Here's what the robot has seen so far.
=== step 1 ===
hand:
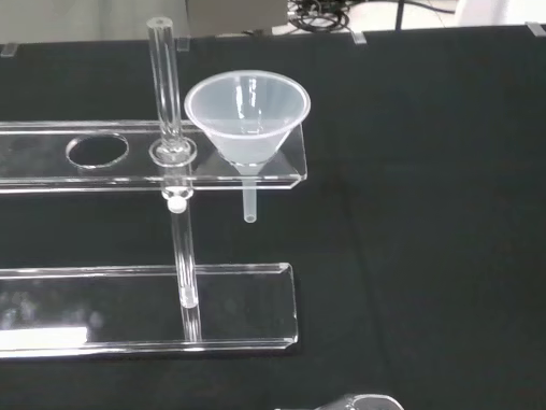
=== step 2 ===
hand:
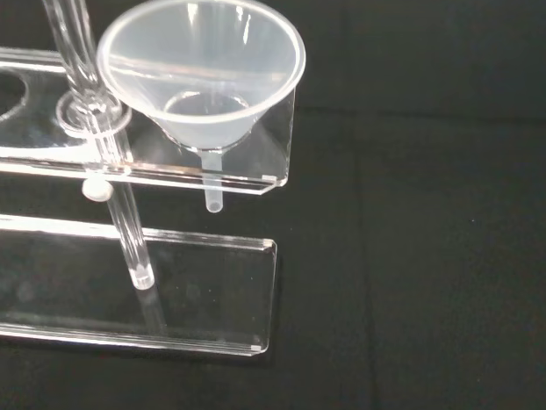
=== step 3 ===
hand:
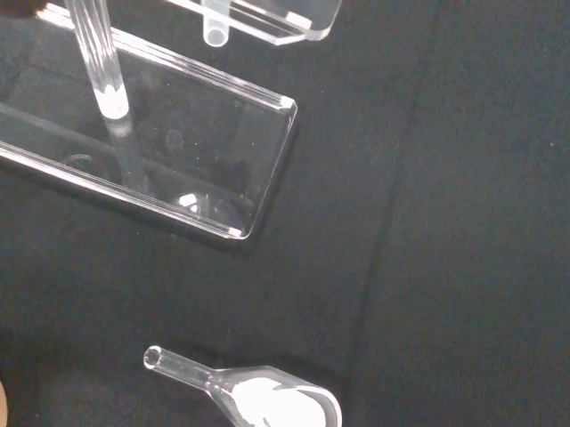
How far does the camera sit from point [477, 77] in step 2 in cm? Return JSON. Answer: {"value_cm": 59.5}
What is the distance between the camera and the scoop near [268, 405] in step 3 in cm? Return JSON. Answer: {"value_cm": 28.1}
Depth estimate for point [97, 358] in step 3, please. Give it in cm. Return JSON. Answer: {"value_cm": 28.2}
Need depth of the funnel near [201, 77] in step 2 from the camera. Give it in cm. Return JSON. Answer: {"value_cm": 26.9}
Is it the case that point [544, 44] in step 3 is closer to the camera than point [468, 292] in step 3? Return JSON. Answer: {"value": false}
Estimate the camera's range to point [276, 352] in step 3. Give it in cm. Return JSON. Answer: {"value_cm": 29.8}
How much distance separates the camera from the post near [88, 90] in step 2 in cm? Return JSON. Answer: {"value_cm": 25.7}
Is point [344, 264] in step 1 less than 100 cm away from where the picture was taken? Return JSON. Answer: {"value": true}
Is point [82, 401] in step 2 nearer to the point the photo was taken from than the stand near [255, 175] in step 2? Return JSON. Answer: {"value": false}
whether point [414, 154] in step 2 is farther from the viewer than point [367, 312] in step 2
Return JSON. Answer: {"value": true}
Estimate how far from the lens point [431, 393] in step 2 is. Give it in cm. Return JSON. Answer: {"value_cm": 37.8}
